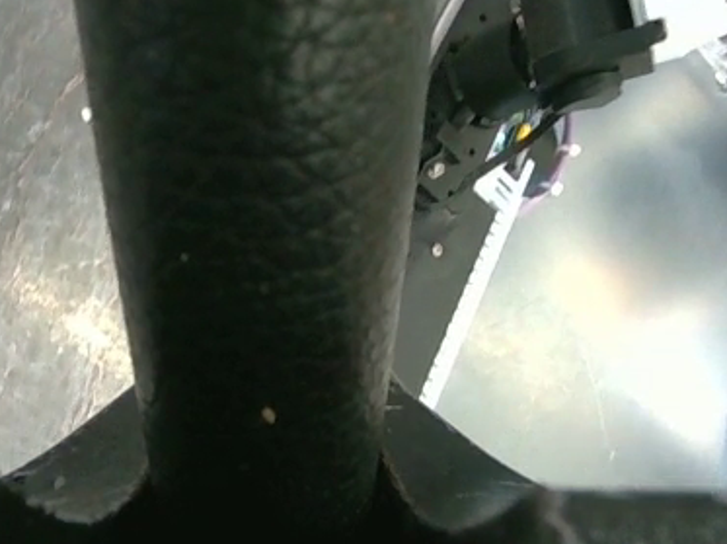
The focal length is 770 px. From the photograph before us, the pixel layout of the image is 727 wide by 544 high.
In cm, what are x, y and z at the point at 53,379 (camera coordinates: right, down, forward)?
(-15.2, 5.3, 36.4)

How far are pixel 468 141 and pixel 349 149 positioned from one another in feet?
1.625

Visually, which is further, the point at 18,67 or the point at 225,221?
the point at 18,67

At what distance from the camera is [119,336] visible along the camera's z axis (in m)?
0.388

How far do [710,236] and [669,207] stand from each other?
63mm

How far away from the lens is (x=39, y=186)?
0.370m

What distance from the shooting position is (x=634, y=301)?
2.130 ft

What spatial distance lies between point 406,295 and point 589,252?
0.196 m

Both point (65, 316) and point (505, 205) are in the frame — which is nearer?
point (65, 316)

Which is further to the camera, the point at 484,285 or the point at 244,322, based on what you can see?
the point at 484,285

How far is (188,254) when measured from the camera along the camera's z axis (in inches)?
2.38

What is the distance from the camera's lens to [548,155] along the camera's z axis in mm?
605

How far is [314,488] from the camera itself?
7.4 centimetres

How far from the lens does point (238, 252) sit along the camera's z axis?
0.060 m

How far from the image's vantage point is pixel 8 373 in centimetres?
35.1

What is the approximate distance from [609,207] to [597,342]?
0.374 feet

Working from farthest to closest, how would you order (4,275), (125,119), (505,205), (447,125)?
(505,205) → (447,125) → (4,275) → (125,119)

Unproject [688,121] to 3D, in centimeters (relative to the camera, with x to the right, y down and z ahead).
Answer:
(30.3, -14.1, 74.0)

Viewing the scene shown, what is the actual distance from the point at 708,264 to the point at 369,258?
726 millimetres

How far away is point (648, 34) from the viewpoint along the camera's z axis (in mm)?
430

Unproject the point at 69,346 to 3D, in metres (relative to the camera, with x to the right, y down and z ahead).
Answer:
(-0.147, 0.037, 0.371)

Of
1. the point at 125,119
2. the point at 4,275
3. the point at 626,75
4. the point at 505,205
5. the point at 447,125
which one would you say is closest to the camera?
the point at 125,119
